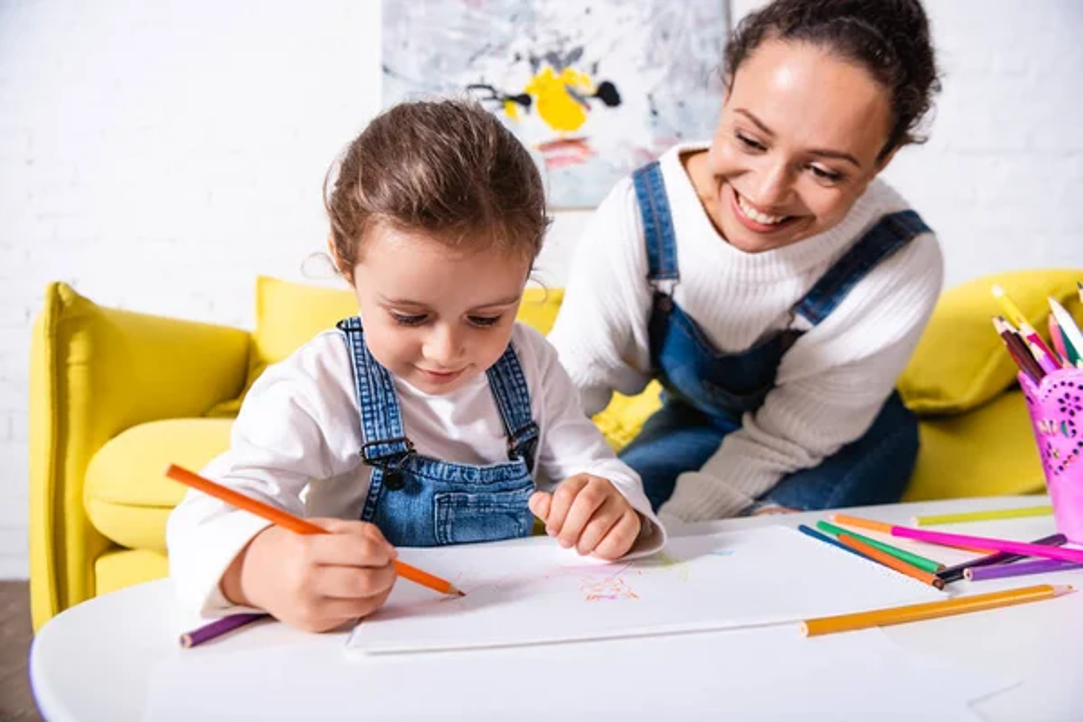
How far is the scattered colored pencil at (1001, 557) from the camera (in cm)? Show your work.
Edges: (939, 578), (1065, 536)
Actual span parallel to the image plane: about 9.1 cm
Span in pixels = sqrt((1065 - 939)^2 + (578 - 536)^2) = 133 px
Focal length: about 870 px
Depth = focal length * actual span / span in pixels = 870 * 9.1 / 133 = 59.5 cm
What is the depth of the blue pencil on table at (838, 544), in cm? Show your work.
Edges: (797, 528), (875, 560)
Actual span parallel to the image plane: about 6.4 cm
Span in pixels = sqrt((875 - 797)^2 + (560 - 528)^2) = 84 px
Depth = focal length * actual span / span in pixels = 870 * 6.4 / 84 = 66.3 cm
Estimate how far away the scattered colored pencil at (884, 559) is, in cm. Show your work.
Edges: (836, 536), (944, 586)
Actual span parallel to the image plane: about 8.1 cm
Span in pixels = sqrt((944 - 836)^2 + (586 - 536)^2) = 119 px
Depth = focal length * actual span / span in pixels = 870 * 8.1 / 119 = 59.2 cm
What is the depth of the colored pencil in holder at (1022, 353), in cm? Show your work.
Edges: (996, 317), (1040, 382)
Actual span parallel to the image plane: about 6.5 cm
Span in pixels = sqrt((1040 - 996)^2 + (382 - 317)^2) = 78 px
Depth = focal length * actual span / span in pixels = 870 * 6.5 / 78 = 72.5 cm
